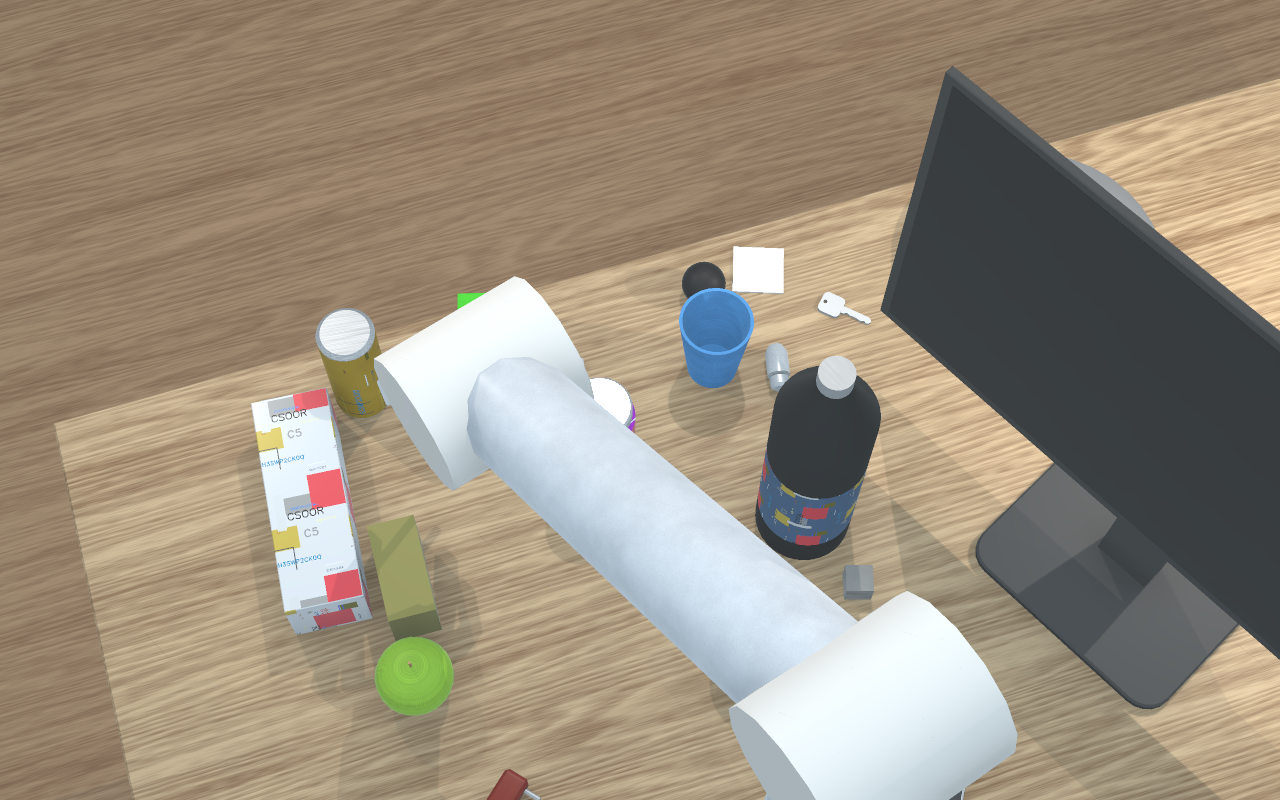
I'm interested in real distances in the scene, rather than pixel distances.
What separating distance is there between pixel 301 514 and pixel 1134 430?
0.722 metres

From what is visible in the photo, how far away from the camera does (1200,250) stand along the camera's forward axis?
1847 millimetres

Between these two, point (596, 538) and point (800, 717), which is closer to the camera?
point (800, 717)

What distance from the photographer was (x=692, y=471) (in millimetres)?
1744

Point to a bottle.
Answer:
(816, 459)

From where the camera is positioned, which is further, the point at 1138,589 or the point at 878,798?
the point at 1138,589

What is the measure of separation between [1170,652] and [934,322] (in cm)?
36.8

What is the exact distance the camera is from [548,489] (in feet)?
3.857

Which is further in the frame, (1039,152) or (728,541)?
(1039,152)

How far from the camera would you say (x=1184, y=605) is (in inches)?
66.24

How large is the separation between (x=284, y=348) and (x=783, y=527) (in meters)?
1.078

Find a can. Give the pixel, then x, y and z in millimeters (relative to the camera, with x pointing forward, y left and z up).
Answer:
(351,361), at (1648, 257, 34)

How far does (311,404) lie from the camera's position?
169.7cm

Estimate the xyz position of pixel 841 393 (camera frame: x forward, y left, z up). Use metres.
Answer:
(1.443, -0.157, 0.005)

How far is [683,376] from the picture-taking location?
1785 mm

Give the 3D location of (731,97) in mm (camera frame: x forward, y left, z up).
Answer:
(2693, -133, 440)

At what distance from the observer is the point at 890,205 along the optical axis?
1.865 metres

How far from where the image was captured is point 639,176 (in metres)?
2.636

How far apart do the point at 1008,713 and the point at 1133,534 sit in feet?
2.292
